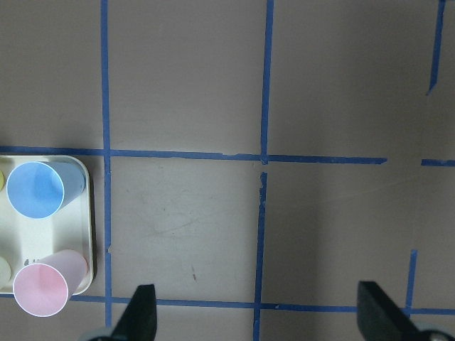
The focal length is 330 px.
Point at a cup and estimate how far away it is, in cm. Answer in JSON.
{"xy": [45, 284], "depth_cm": 47.5}
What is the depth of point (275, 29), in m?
0.476
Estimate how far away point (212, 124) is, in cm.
49.6
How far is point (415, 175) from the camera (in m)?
0.500
